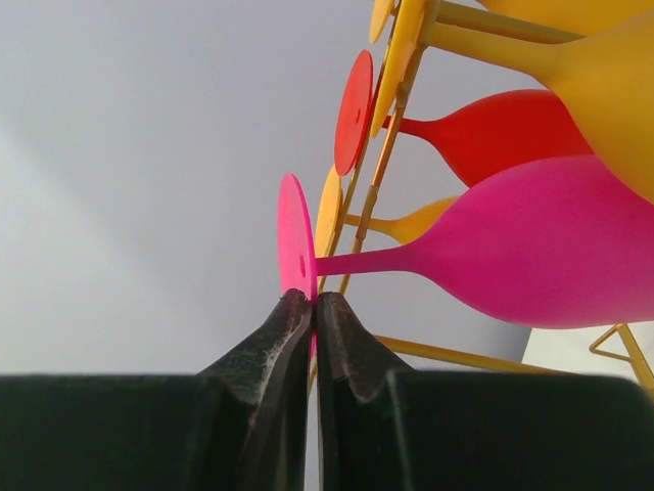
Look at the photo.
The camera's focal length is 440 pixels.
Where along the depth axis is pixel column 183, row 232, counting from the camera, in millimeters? Roughly 675 millimeters
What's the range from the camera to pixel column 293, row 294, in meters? Roughly 0.133 meters
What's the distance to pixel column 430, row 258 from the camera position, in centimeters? Roughly 14.9 centimeters
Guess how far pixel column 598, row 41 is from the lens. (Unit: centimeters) Roughly 13.6 centimeters
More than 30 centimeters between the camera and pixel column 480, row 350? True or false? True
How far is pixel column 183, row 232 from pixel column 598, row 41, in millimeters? Roughly 620 millimeters
